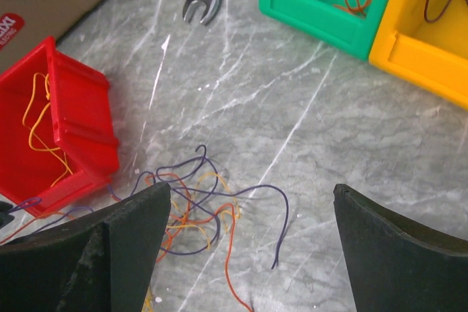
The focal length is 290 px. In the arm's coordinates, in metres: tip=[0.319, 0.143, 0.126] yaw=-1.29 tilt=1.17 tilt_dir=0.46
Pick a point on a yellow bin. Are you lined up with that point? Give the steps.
Yellow bin: at (437, 53)
Where the gripper would land if lowered straight down: (309, 207)
Error right in the picture ≈ 0.105 m
Error up in the picture ≈ 0.094 m
Picture right, in the arm's axes = (cos(yaw), sin(yaw)) = (cos(-1.29), sin(-1.29)) = (0.277, -0.961)
Picture up, in the arm's axes = (-sin(yaw), cos(yaw)) = (0.961, 0.277)
Move = error right · picture right + error up · picture up = 0.105 · (0.277, -0.961) + 0.094 · (0.961, 0.277) = (0.119, -0.075) m
Target = tip + move = (0.319, 0.143) + (0.119, -0.075) = (0.438, 0.068) m
Distance to move = √(0.119² + (-0.075)²) = 0.141 m
Lined up (within 0.02 m)? 0.141 ≥ 0.02, so no
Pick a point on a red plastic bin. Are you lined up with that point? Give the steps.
Red plastic bin: at (75, 128)
Where the gripper would land if lowered straight down: (309, 207)
Error right in the picture ≈ -0.233 m
Error up in the picture ≈ 0.086 m
Picture right, in the arm's axes = (cos(yaw), sin(yaw)) = (cos(-1.29), sin(-1.29)) = (0.277, -0.961)
Picture up, in the arm's axes = (-sin(yaw), cos(yaw)) = (0.961, 0.277)
Move = error right · picture right + error up · picture up = -0.233 · (0.277, -0.961) + 0.086 · (0.961, 0.277) = (0.018, 0.248) m
Target = tip + move = (0.319, 0.143) + (0.018, 0.248) = (0.337, 0.391) m
Distance to move = √(0.018² + 0.248²) = 0.249 m
Lined up (within 0.02 m)? 0.249 ≥ 0.02, so no
